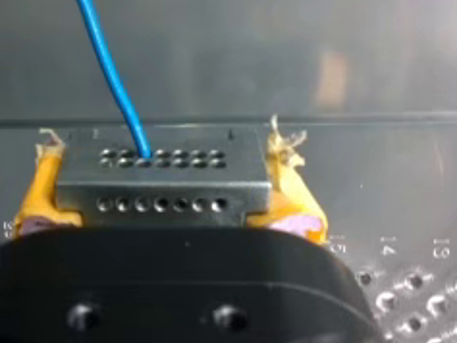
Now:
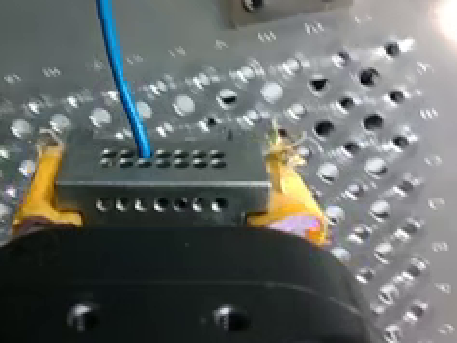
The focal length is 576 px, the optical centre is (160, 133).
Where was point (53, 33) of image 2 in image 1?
out of view
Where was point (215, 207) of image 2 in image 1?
moved
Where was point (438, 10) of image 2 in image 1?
out of view
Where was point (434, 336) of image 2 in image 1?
out of view
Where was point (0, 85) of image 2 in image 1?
out of view
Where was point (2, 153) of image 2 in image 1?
out of view
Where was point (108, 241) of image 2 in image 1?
on the gripper
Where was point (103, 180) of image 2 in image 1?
moved
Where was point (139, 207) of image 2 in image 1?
moved
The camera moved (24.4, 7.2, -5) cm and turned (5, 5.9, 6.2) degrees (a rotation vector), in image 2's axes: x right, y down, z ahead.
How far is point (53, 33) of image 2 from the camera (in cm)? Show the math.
Same point in image 1: out of view, so can't triangulate
Depth by eye ≈ 26.7 cm
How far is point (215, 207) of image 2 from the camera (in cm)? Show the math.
Same point in image 1: it moved, so can't triangulate
Depth by eye ≈ 11.5 cm
